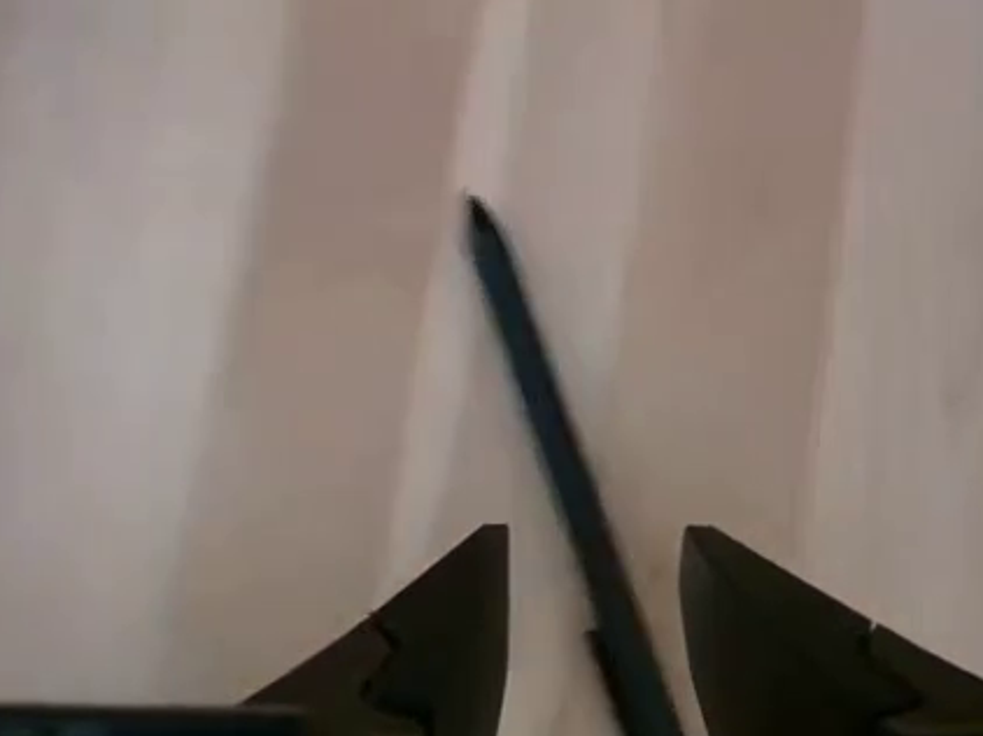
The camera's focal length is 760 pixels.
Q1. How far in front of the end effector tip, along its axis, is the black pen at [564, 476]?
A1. 0.064m forward.

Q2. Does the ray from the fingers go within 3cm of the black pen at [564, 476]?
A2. Yes.

